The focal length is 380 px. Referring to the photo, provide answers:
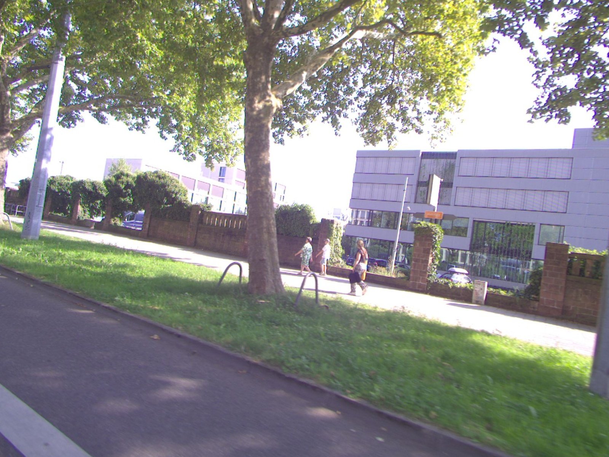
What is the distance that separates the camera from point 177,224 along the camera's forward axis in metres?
24.2

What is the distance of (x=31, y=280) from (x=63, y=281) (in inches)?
27.1

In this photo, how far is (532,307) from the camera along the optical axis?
41.1 feet

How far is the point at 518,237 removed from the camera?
140ft

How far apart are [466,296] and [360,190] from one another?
42.5m

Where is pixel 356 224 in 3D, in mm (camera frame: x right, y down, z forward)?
(7707, -634, 55344)

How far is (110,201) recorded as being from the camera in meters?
28.5

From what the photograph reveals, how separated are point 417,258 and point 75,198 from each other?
28.2 meters

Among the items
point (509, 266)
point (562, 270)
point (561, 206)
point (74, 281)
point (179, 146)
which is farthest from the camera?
point (509, 266)

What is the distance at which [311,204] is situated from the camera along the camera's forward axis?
19255 mm

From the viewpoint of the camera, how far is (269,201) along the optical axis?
820 centimetres

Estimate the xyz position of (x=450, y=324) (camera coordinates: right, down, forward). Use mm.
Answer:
(3390, 2132, 8419)

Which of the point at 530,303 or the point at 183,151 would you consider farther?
the point at 183,151

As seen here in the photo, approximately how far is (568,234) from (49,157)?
46.5 meters

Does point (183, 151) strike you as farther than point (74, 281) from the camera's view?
Yes

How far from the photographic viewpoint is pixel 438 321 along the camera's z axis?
8150 mm

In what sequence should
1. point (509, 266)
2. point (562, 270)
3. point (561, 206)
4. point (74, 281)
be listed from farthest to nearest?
point (509, 266) → point (561, 206) → point (562, 270) → point (74, 281)

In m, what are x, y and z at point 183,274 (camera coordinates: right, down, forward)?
(-3.28, 1.20, 10.44)

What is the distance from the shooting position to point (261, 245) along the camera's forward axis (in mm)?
8009

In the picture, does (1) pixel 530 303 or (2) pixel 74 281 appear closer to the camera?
(2) pixel 74 281

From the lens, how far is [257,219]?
8.07m

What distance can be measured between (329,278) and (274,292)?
7.75 m

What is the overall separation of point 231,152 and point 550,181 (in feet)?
123
